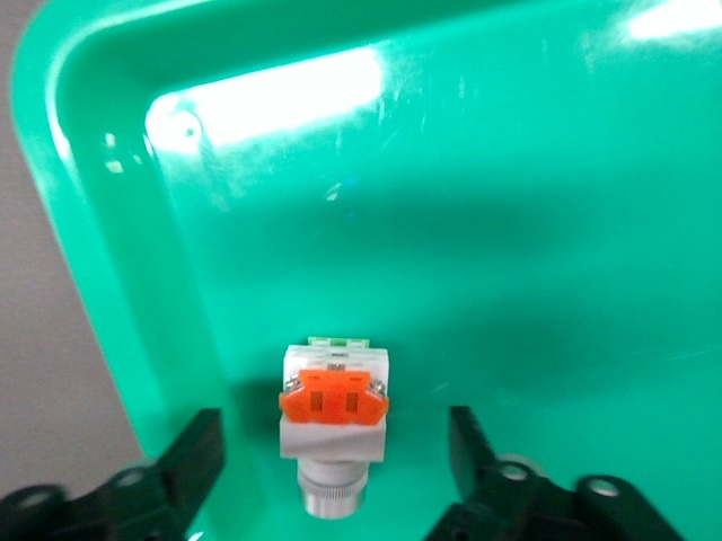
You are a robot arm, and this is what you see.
Which object has the greater depth, point (36,320) or point (511,480)? Point (36,320) sits farther back.
Is point (657,442) nearer than 40cm to the camera or not? (Y/N) Y
Tell me if point (88,258) is beyond 20cm from the camera. (Y/N) N
what is distance of point (184,319) to the camera It's roughly 17cm from the lens.
how far away is point (288,328) from the camera in this shot About 18cm from the camera.
